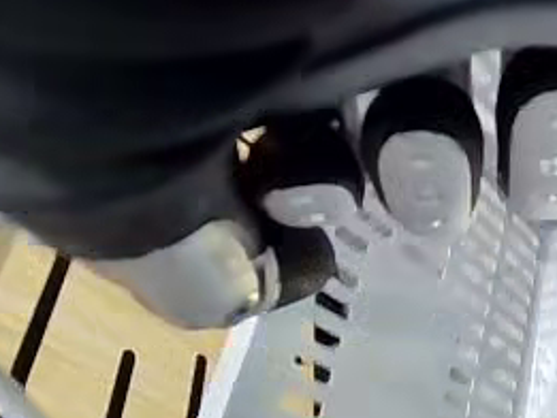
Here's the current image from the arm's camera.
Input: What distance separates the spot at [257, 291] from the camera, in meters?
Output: Around 0.10 m.
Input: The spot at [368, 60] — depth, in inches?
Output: Maybe 3 in.
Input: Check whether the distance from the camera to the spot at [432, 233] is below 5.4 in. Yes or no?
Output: Yes.
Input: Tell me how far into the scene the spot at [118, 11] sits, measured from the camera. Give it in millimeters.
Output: I'd say 58 mm.
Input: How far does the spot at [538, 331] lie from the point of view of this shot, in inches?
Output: Roughly 13 in.
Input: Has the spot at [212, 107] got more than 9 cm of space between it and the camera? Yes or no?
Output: No.
